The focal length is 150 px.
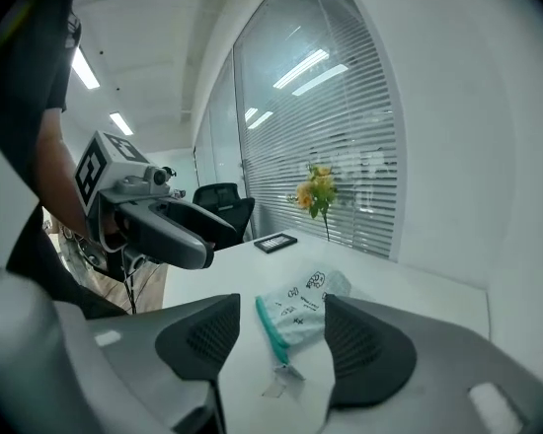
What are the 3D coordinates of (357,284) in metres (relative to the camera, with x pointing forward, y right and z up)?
(0.324, 0.217, -0.172)

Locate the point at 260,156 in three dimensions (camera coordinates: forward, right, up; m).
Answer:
(1.011, -0.083, 0.425)

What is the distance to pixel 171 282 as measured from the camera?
414 mm

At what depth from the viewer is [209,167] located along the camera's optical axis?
2.68 metres

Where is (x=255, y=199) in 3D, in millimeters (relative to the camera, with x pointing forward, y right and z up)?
(1238, -136, 143)

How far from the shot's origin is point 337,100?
0.45 metres

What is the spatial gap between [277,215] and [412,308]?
2.781ft

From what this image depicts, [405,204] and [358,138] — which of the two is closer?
[405,204]

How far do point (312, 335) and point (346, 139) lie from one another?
0.59m

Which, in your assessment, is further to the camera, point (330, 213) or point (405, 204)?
point (330, 213)

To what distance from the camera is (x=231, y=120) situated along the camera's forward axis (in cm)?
131.3

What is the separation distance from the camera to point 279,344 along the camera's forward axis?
20.1cm

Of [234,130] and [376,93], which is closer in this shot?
[376,93]

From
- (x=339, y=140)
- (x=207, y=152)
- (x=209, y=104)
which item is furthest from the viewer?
(x=207, y=152)

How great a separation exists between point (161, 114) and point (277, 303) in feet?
19.27

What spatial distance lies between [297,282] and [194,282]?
1.032ft

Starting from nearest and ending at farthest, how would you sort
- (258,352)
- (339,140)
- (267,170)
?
(258,352), (339,140), (267,170)

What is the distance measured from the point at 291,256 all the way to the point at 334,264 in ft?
0.50

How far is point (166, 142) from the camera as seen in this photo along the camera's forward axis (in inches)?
174.11

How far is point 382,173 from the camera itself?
0.39 metres

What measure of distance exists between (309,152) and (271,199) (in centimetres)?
45.9

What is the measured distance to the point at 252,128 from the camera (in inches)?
40.15

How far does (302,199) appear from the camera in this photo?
18.89 inches
